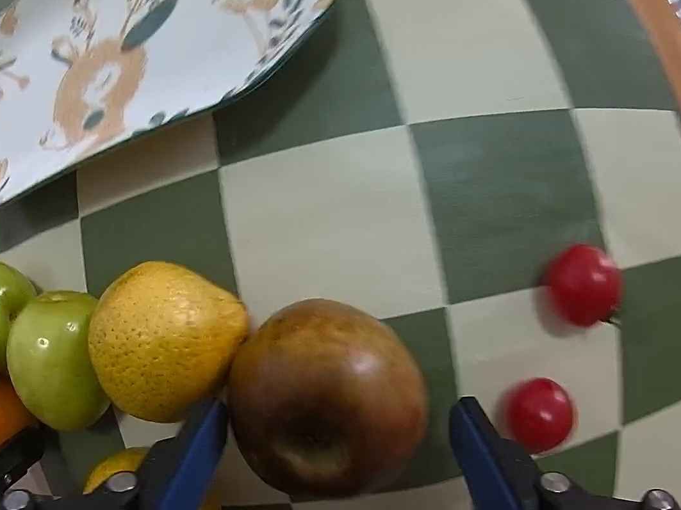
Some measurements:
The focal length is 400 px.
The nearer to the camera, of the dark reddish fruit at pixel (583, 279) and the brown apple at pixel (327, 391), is the brown apple.
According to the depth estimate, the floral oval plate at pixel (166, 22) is 15 centimetres from the camera.
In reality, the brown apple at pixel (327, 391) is 6 centimetres wide.
